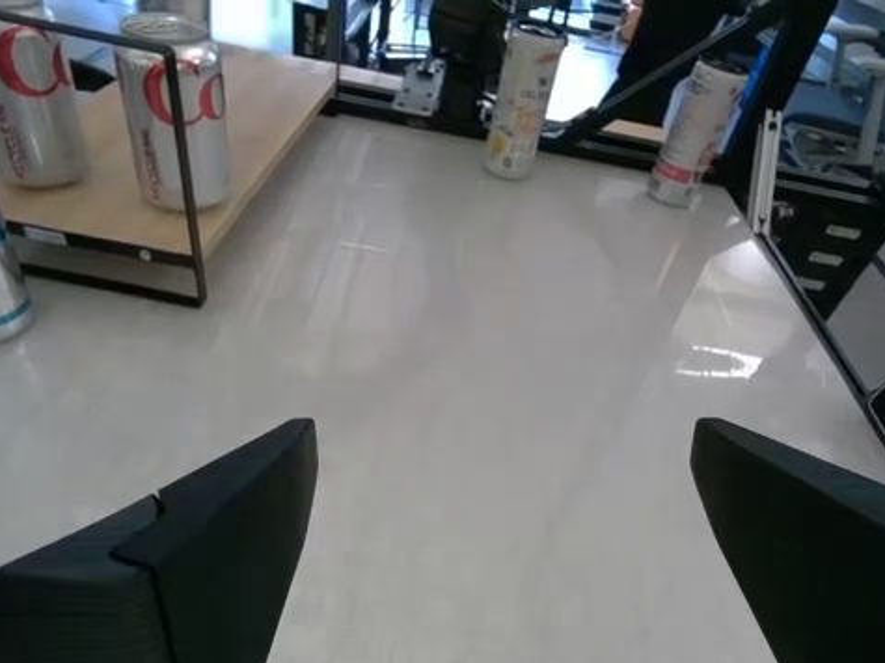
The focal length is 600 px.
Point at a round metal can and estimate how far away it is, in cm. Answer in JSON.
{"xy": [533, 38], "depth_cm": 62.0}
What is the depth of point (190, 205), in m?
0.398
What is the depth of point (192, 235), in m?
0.412
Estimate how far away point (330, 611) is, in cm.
29.9
